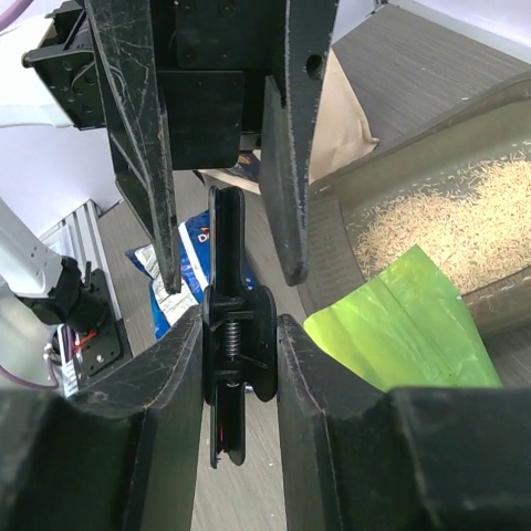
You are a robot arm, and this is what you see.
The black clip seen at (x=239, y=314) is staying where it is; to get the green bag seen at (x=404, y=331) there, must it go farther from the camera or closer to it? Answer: closer
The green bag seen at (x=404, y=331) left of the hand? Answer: no
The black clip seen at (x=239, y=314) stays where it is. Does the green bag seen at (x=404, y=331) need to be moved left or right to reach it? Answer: left
